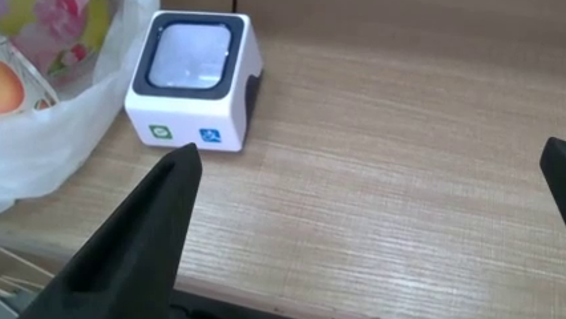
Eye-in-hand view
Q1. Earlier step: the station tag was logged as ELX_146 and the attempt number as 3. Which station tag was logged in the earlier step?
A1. The station tag logged was ELX_146.

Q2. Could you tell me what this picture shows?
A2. A white, cube-like scanner with a dark-framed window sits on a wood-grain surface beside a white plastic bag with colourful items in it, with dark gripper fingers at the edges.

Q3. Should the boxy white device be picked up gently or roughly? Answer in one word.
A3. Gently

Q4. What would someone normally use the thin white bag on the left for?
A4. It is normally used for carrying things such as shopping.

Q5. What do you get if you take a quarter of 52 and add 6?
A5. It comes to 19

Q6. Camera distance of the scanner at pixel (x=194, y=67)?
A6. Maybe 40.4 centimeters.

